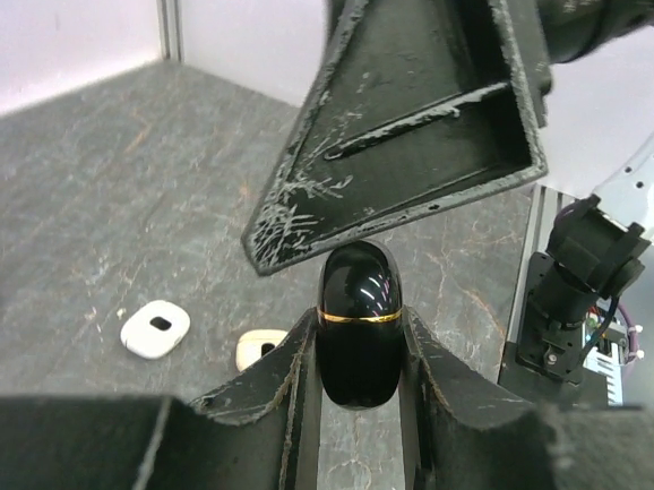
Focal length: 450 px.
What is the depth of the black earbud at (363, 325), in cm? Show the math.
Real span ≈ 2.3 cm
Endpoints: (319, 325), (402, 325)
Span in the image = 402 − 319 = 83 px
Depth = focal length × real span ÷ span in the image = 450 × 2.3 ÷ 83 = 12.5 cm
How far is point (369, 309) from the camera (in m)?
0.118
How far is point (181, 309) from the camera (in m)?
0.401
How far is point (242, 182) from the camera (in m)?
0.588
